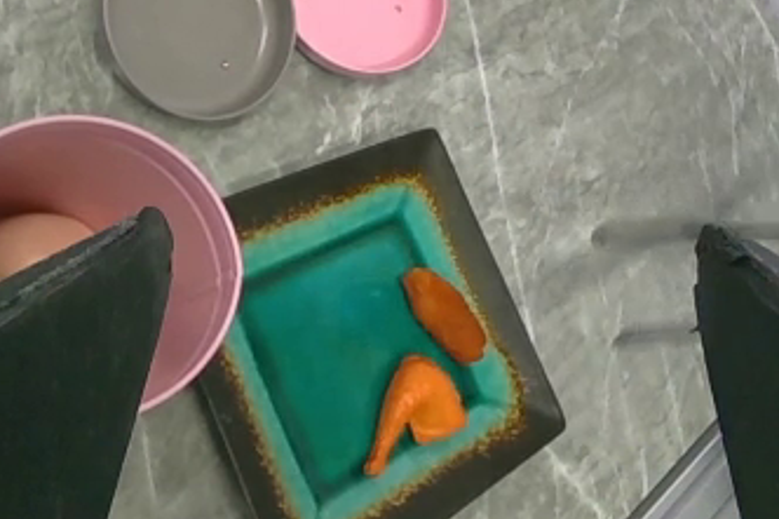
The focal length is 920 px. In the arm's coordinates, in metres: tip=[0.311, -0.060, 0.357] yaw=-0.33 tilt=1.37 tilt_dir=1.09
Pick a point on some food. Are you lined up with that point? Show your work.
Food: pixel (439, 308)
Spot straight below the gripper: (1, 435)
Gap right in the picture ≈ 0.218 m
Gap up in the picture ≈ 0.088 m
Picture right, in the arm's axes = (cos(yaw), sin(yaw)) = (cos(-0.33), sin(-0.33)) = (0.946, -0.324)
Picture up, in the arm's axes = (-sin(yaw), cos(yaw)) = (0.324, 0.946)
Move = gap right × picture right + gap up × picture up = 0.218 × (0.946, -0.324) + 0.088 × (0.324, 0.946) = (0.235, 0.013) m
New position = tip + move = (0.311, -0.060) + (0.235, 0.013) = (0.546, -0.047) m
Distance to move = √(0.235² + 0.013²) = 0.235 m
Lined up (within 0.02 m)? 0.235 ≥ 0.02, so no
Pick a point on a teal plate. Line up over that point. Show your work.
Teal plate: pixel (324, 327)
Spot straight below the gripper: (1, 435)
Gap right in the picture ≈ 0.151 m
Gap up in the picture ≈ 0.069 m
Picture right, in the arm's axes = (cos(yaw), sin(yaw)) = (cos(-0.33), sin(-0.33)) = (0.946, -0.324)
Picture up, in the arm's axes = (-sin(yaw), cos(yaw)) = (0.324, 0.946)
Move = gap right × picture right + gap up × picture up = 0.151 × (0.946, -0.324) + 0.069 × (0.324, 0.946) = (0.165, 0.016) m
New position = tip + move = (0.311, -0.060) + (0.165, 0.016) = (0.476, -0.044) m
Distance to move = √(0.165² + 0.016²) = 0.166 m
Lined up before moving (within 0.02 m)? 0.166 ≥ 0.02, so no
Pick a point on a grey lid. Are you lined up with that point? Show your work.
Grey lid: pixel (200, 27)
Spot straight below the gripper: (1, 435)
Gap right in the picture ≈ 0.055 m
Gap up in the picture ≈ 0.223 m
Picture right, in the arm's axes = (cos(yaw), sin(yaw)) = (cos(-0.33), sin(-0.33)) = (0.946, -0.324)
Picture up, in the arm's axes = (-sin(yaw), cos(yaw)) = (0.324, 0.946)
Move = gap right × picture right + gap up × picture up = 0.055 × (0.946, -0.324) + 0.223 × (0.324, 0.946) = (0.124, 0.193) m
New position = tip + move = (0.311, -0.060) + (0.124, 0.193) = (0.435, 0.133) m
Distance to move = √(0.124² + 0.193²) = 0.229 m
Lined up (within 0.02 m)? 0.229 ≥ 0.02, so no
